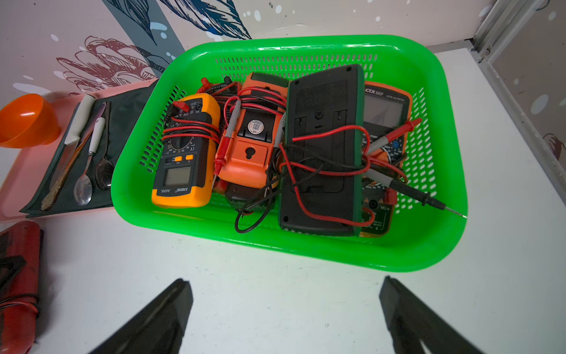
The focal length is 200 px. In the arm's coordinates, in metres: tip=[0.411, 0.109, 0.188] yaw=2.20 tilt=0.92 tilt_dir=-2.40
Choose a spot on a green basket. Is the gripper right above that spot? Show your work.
Green basket: at (305, 251)
Where the gripper would land: (303, 282)
Error right in the image ~ 0.007 m
Error up in the image ~ 0.026 m
Image right, in the arm's axes = (cos(yaw), sin(yaw)) = (cos(2.20), sin(2.20)) = (-0.589, 0.808)
Image up, in the arm's axes = (-sin(yaw), cos(yaw)) = (-0.808, -0.589)
Move = error right * image right + error up * image up = 0.007 * (-0.589, 0.808) + 0.026 * (-0.808, -0.589) = (-0.025, -0.010) m
Target = tip + move = (0.411, 0.109) + (-0.025, -0.010) = (0.386, 0.099) m
Distance to move = sqrt((-0.025)**2 + (-0.010)**2) = 0.027 m
Lined up (within 0.02 m)? 0.027 >= 0.02, so no
